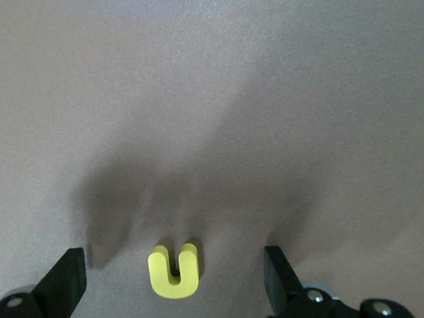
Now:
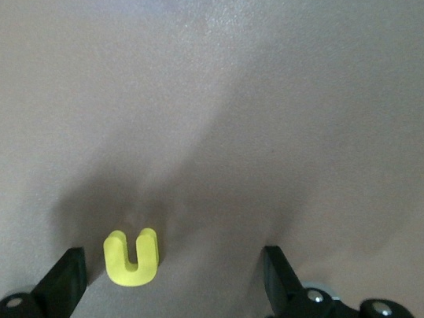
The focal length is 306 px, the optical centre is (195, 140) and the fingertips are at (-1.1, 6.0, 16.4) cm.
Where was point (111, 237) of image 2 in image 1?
[155, 253]
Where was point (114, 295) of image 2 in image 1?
[158, 306]
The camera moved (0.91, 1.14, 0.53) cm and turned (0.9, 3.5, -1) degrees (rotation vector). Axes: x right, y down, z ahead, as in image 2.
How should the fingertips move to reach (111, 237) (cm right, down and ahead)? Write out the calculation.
Match in image 1: (155, 253)
Lens distortion: small
With the camera's turn undone = (155, 253) rotated by (-0.9, -3.5, 1) degrees = (133, 259)
Parallax in x = 133 - 111 = 22 px
Pixels from centre = 133 - 195 = -62 px
Depth = (focal length * move right - pixels from centre * move ahead) / parallax = (306 * 0.91 - (-62) * 0.53) / 22 = (278.46 - (-32.86)) / 22 = 311.32 / 22 = 14.2 cm
Right of the camera = (x - centre x) * depth / focal length = (111 - 195) * 14.2 / 306 = -3.9 cm
Down from the camera = (y - centre y) * depth / focal length = (237 - 140) * 14.2 / 306 = 4.5 cm
Offset = (right, down, depth) - fingertips = (-3.9, 4.5, 14.2) - (-1.1, 6.0, 16.4) = (-2.8, -1.5, -2.2) cm
Would closing now pinch that exact spot? maybe
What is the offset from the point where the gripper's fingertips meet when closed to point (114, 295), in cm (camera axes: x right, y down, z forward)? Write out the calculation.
Match in image 1: (158, 306)
Lens distortion: small
With the camera's turn undone = (158, 306) rotated by (-0.9, -3.5, 1) degrees = (135, 313)
Parallax in x = 135 - 114 = 21 px
Pixels from centre = 135 - 195 = -60 px
Depth = (focal length * move right - pixels from centre * move ahead) / parallax = (306 * 0.91 - (-60) * 0.53) / 21 = (278.46 - (-31.8)) / 21 = 310.26 / 21 = 14.8 cm
Right of the camera = (x - centre x) * depth / focal length = (114 - 195) * 14.8 / 306 = -3.9 cm
Down from the camera = (y - centre y) * depth / focal length = (295 - 140) * 14.8 / 306 = 7.5 cm
Offset = (right, down, depth) - fingertips = (-3.9, 7.5, 14.8) - (-1.1, 6.0, 16.4) = (-2.8, 1.5, -1.6) cm
Would closing now pinch that exact spot? maybe
